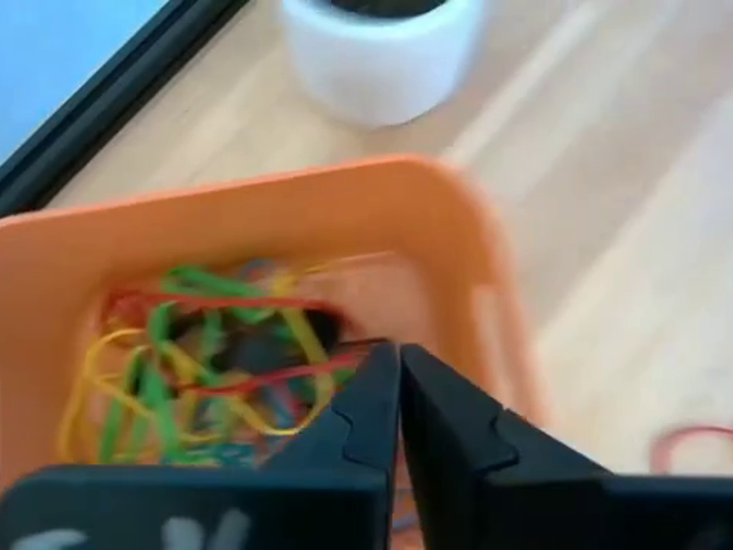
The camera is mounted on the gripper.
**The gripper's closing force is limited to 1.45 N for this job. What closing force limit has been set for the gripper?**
1.45 N

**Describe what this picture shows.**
A dark gripper reaches over an open plastic container holding a tangle of red, green and yellow bands, on a light wooden surface with a white round pot behind it.

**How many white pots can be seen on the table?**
There is one white pot on the table.

**depth of the point at (480, 307)
Answer in m. Number only.**
0.191

**The bin at (225, 214) and the point at (613, 90): which is further from the camera?**
point at (613, 90)

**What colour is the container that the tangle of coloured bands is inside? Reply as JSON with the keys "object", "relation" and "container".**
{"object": "tangle of coloured bands", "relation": "in", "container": "orange bin"}

**Could you check which is nearer to the camera, the point at (283, 456) or the point at (394, 148)?**
point at (283, 456)

